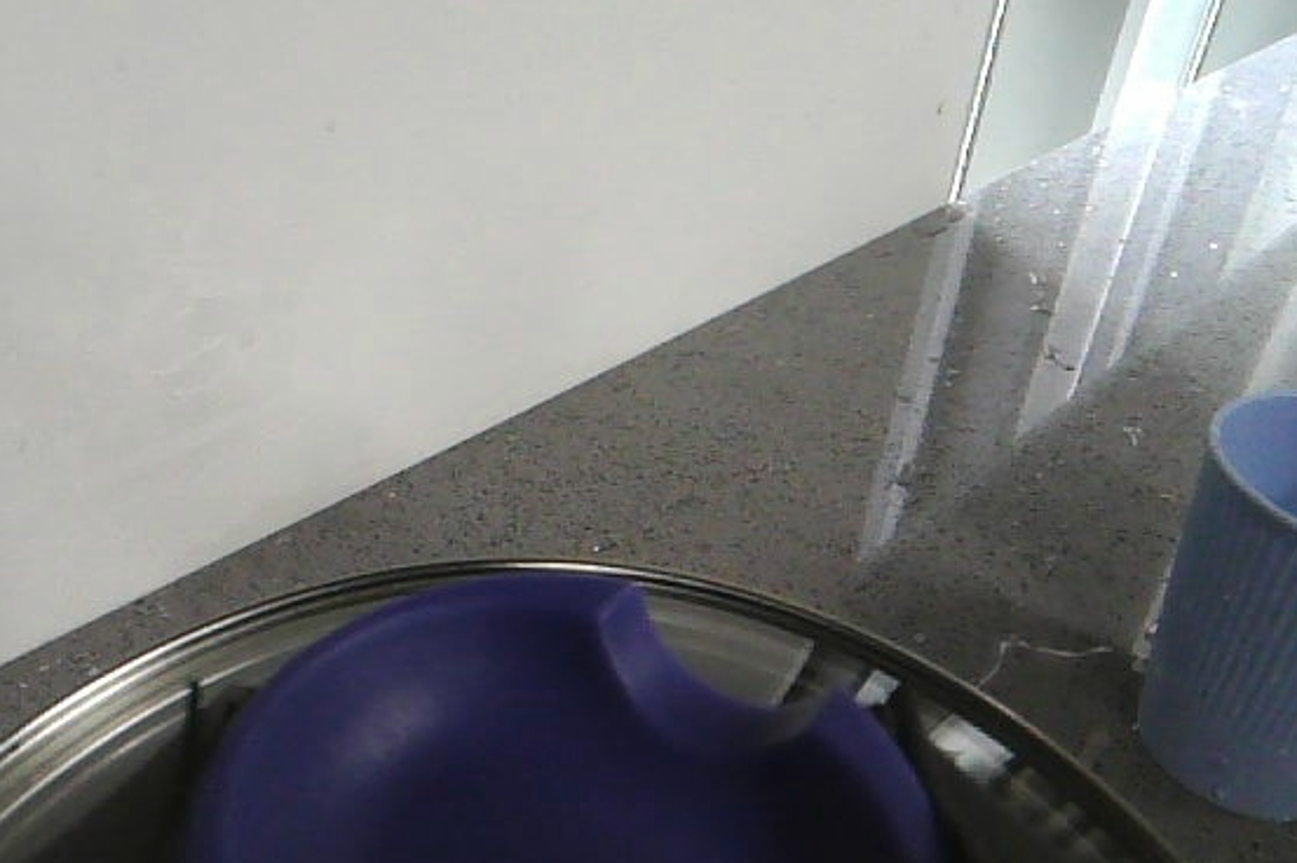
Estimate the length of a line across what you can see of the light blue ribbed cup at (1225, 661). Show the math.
True span ≈ 11.4 cm
Edge pixels: (1225, 406), (1225, 805)
Apparent span = 805 - 406 = 399 px
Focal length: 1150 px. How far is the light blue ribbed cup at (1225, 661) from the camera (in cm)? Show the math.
Distance from the camera = focal length × true span / apparent span = 1150 × 11.4 / 399 = 32.9 cm
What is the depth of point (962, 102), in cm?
63.9
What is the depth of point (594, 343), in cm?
49.9
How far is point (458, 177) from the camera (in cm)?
40.0
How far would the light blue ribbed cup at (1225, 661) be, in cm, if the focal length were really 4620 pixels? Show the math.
Distance from the camera = focal length × true span / apparent span = 4620 × 11.4 / 399 = 132.0 cm
